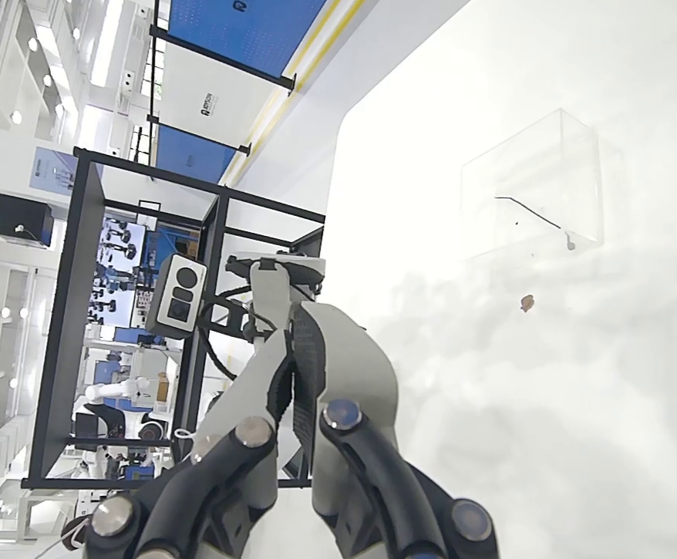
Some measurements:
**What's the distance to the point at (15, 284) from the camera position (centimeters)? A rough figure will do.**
415

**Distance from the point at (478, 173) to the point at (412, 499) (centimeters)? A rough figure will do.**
39

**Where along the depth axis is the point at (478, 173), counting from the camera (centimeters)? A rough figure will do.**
40

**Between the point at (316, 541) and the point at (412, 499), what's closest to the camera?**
point at (412, 499)

